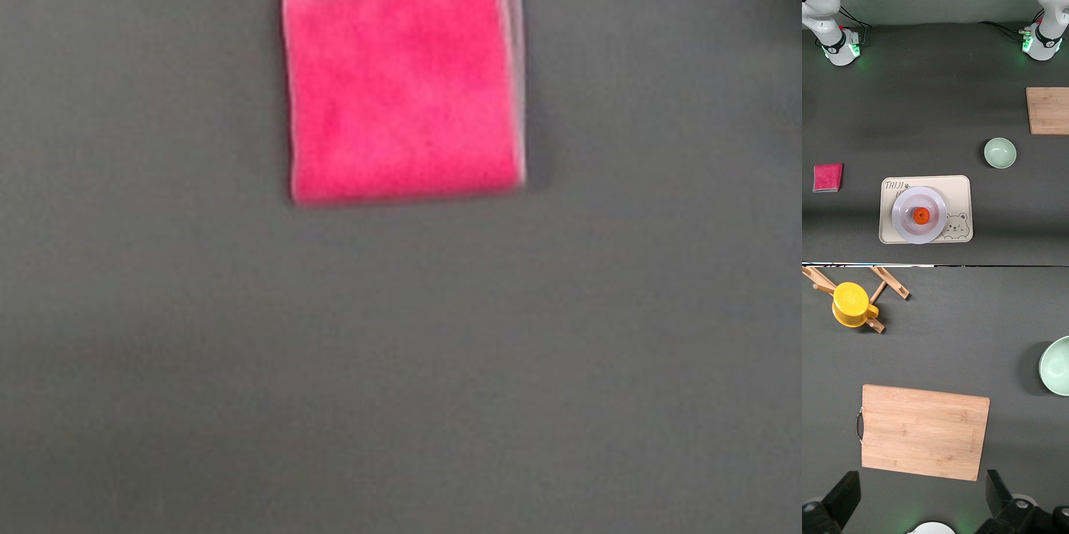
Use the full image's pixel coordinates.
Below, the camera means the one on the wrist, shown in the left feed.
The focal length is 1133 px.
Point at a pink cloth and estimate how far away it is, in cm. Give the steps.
Position in the image: (406, 82)
Opposite edges: (287, 83), (523, 71)
Apparent size = sqrt((523 - 287)**2 + (83 - 71)**2) = 236 px
Actual size ~ 11.9 cm
Distance = focal length * actual size / apparent size = 1133 * 11.9 / 236 = 57.1 cm
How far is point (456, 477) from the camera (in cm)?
61.9
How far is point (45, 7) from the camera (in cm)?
60.7
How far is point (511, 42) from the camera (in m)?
0.57
